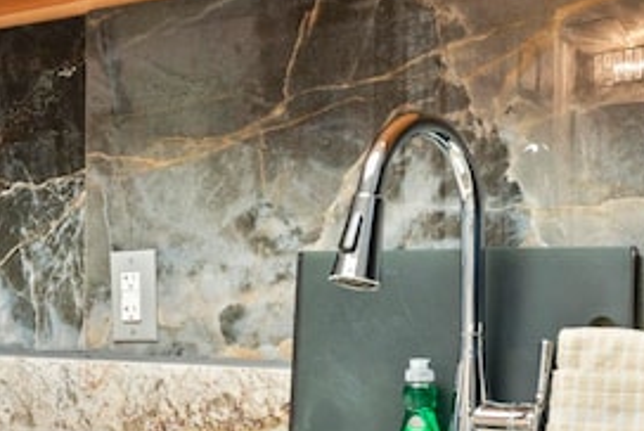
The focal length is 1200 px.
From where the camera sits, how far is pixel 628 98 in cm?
142

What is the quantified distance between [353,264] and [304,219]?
1.29ft

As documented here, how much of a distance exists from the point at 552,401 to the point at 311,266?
40 cm

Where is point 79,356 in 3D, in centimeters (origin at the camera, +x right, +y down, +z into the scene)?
(-37, 21, 179)

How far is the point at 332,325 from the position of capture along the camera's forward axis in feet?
5.06

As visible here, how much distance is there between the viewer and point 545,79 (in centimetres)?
148

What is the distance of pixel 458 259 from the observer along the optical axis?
148 centimetres

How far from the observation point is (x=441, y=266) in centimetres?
149

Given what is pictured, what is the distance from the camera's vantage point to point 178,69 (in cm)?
176

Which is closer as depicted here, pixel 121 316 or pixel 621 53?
pixel 621 53

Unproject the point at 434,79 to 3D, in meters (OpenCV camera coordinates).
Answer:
(0.14, -0.17, 1.55)

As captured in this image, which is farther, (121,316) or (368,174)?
(121,316)

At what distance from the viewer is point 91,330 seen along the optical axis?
183cm

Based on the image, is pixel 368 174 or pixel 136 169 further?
pixel 136 169

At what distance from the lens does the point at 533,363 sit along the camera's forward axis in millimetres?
1409

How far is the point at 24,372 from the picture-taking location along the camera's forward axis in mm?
1813

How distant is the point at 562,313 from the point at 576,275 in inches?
1.8

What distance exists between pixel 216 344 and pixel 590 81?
0.63 m

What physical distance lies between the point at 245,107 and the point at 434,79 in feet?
0.96

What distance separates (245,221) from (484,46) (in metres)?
0.41

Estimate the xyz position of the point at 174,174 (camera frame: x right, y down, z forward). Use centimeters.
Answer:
(-22, -6, 176)
